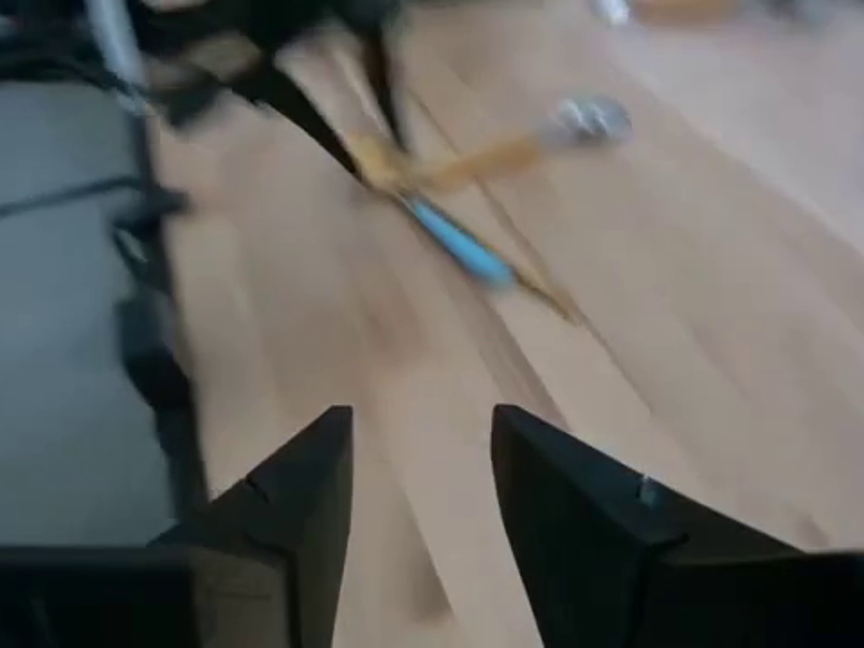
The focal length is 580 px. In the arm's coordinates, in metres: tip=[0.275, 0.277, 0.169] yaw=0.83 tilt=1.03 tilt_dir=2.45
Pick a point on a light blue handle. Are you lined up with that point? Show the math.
Light blue handle: at (476, 258)
Spot straight below the gripper: (430, 622)
Offset right in the picture ≈ 0.043 m
Offset up in the picture ≈ 0.211 m
Picture right, in the arm's axes = (cos(yaw), sin(yaw)) = (cos(0.83), sin(0.83)) = (0.675, 0.738)
Picture up, in the arm's axes = (-sin(yaw), cos(yaw)) = (-0.738, 0.675)
Move = offset right × picture right + offset up × picture up = 0.043 × (0.675, 0.738) + 0.211 × (-0.738, 0.675) = (-0.127, 0.174) m
Target = tip + move = (0.275, 0.277) + (-0.127, 0.174) = (0.148, 0.451) m
Length of the move = √((-0.127)² + 0.174²) = 0.215 m
Lined up (within 0.02 m)? 0.215 ≥ 0.02, so no
